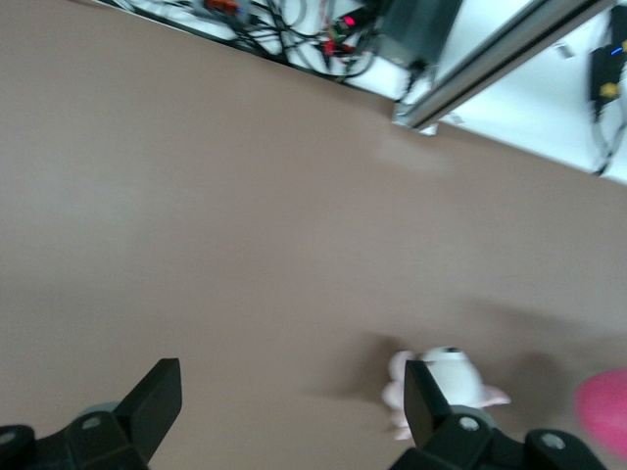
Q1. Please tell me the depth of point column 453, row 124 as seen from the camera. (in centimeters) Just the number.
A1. 71.6

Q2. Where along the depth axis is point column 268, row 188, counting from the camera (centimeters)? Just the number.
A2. 64.2

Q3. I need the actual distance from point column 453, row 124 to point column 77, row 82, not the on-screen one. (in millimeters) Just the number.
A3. 646

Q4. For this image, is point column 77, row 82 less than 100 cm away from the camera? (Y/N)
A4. Y

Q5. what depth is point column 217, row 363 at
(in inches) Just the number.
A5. 24.2

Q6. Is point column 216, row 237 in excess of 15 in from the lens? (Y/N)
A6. Y

